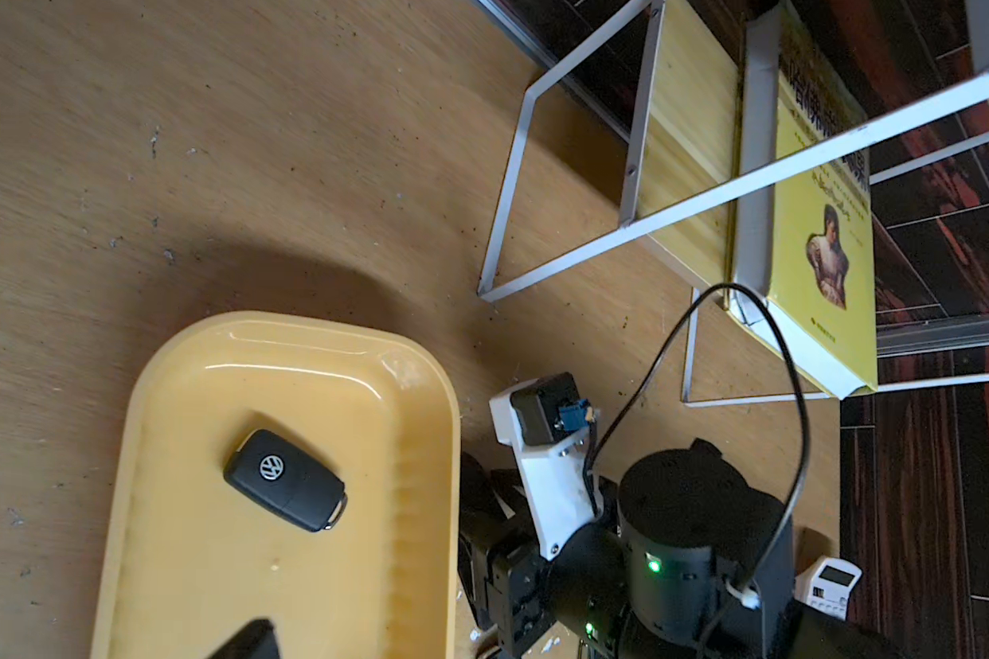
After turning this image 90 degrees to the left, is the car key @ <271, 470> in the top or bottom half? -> Bottom
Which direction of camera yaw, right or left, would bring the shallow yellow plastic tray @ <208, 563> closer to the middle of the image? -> Left
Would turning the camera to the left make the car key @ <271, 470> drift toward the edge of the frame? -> No
